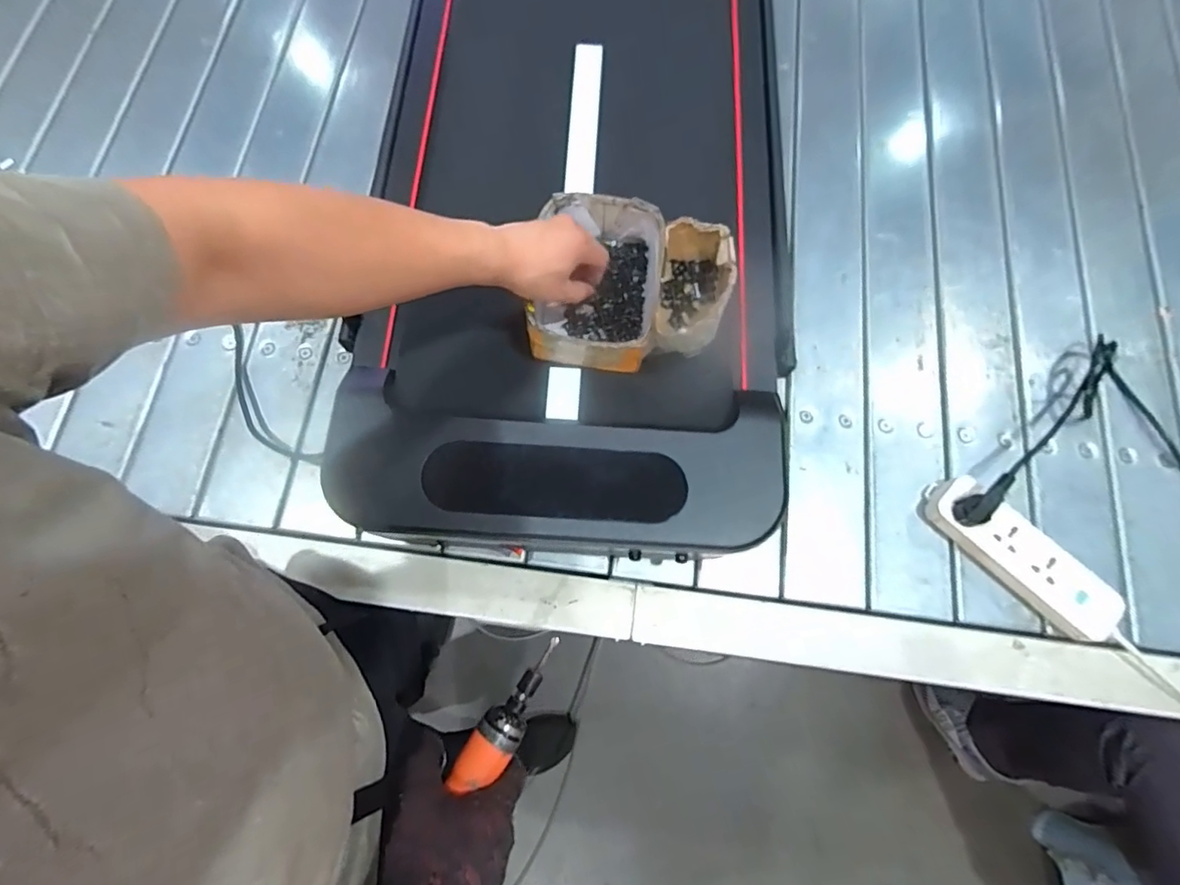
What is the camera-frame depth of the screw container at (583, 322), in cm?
63.9
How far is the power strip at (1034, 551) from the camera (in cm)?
64.2
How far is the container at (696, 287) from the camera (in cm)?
63.7
